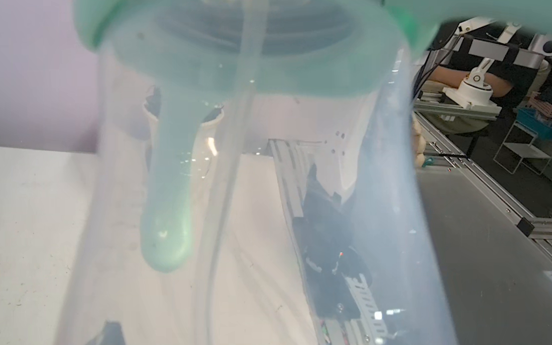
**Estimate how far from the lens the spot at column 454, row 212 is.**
789 millimetres

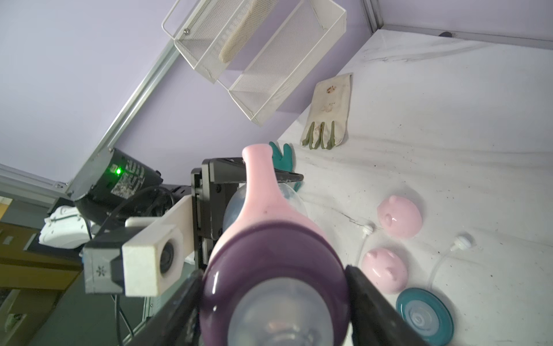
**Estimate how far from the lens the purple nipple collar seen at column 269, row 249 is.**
79 millimetres

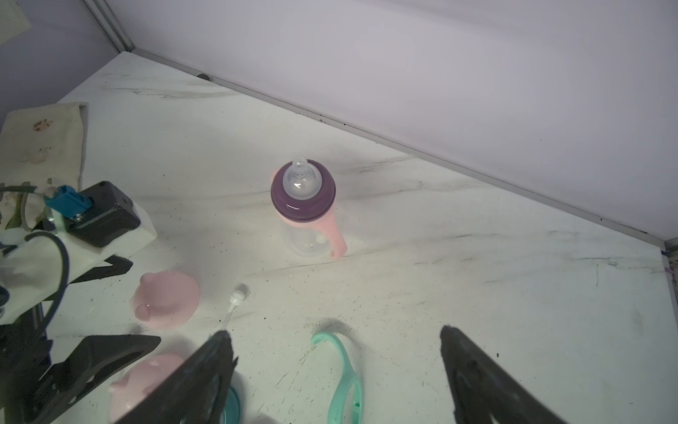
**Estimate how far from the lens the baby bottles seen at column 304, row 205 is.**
235 millimetres

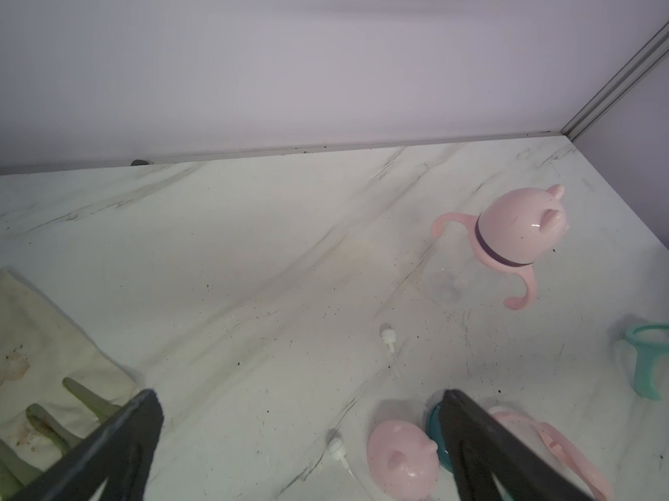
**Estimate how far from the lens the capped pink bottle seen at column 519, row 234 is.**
293 millimetres

